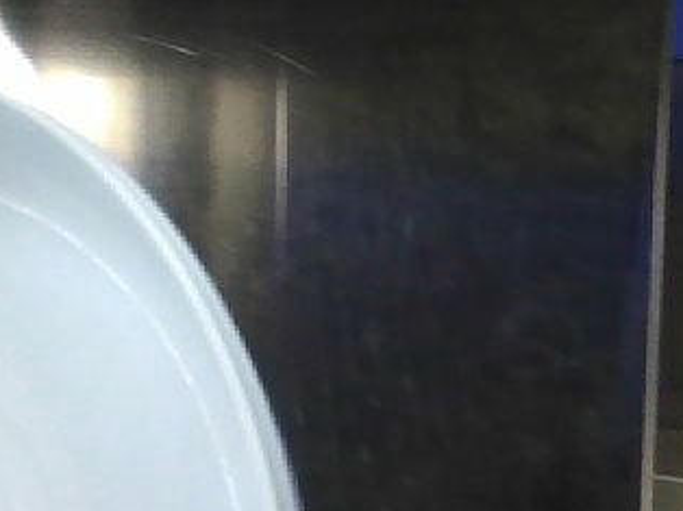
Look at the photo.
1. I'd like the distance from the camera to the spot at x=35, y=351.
Approximately 6.3 in.
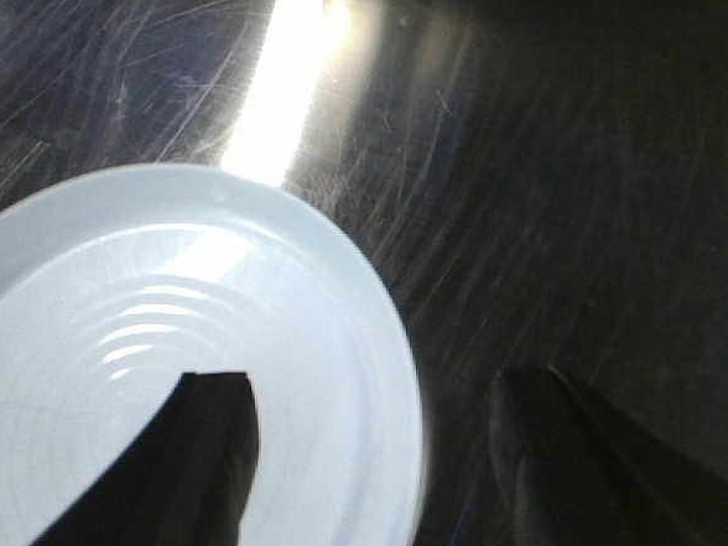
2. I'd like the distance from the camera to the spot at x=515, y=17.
Approximately 10.3 in.
